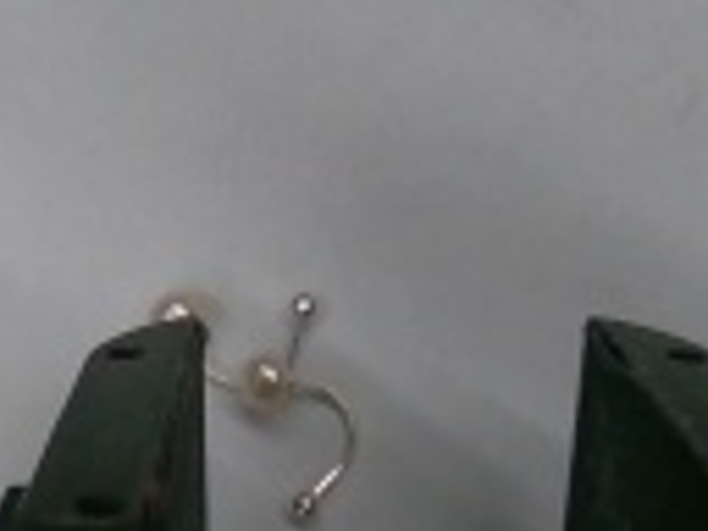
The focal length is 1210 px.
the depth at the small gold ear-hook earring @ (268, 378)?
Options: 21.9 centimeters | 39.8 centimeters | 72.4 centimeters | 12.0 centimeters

12.0 centimeters

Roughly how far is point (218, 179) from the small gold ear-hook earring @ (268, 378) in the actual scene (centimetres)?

2.1 centimeters.

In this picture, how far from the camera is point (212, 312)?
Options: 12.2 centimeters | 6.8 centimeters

12.2 centimeters

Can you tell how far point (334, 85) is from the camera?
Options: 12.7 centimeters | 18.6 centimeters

12.7 centimeters

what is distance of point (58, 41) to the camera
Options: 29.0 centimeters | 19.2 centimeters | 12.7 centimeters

12.7 centimeters

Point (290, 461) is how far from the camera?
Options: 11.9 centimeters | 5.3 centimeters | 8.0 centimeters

11.9 centimeters

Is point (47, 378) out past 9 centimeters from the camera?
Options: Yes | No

Yes

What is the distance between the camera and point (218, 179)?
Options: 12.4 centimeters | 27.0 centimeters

12.4 centimeters

